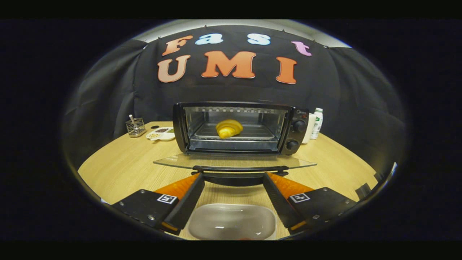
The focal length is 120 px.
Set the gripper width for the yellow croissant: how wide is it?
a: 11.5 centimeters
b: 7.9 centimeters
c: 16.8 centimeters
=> b
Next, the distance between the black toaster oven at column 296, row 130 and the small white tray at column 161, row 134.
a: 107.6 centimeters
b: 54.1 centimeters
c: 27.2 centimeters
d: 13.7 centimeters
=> b
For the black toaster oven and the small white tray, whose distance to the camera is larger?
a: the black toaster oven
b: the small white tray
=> b
